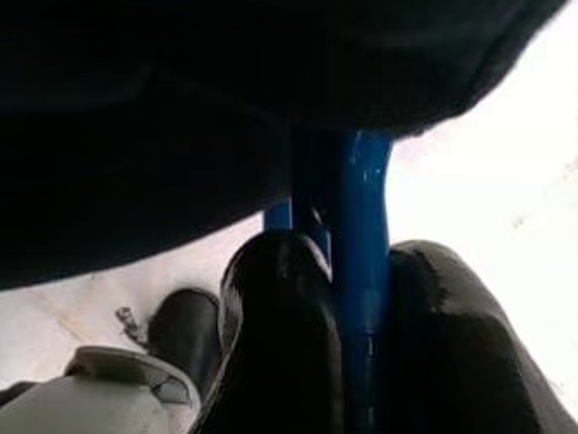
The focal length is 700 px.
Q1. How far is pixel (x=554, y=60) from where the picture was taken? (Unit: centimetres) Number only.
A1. 62.4

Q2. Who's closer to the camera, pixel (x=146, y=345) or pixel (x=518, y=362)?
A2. pixel (x=518, y=362)

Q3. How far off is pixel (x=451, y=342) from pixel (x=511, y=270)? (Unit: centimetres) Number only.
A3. 58.9

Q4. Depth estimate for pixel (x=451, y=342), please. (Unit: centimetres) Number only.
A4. 6.9

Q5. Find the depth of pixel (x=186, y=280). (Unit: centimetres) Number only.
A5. 63.0

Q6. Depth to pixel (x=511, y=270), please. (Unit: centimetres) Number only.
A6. 62.7

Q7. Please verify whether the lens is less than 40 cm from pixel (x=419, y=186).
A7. nope

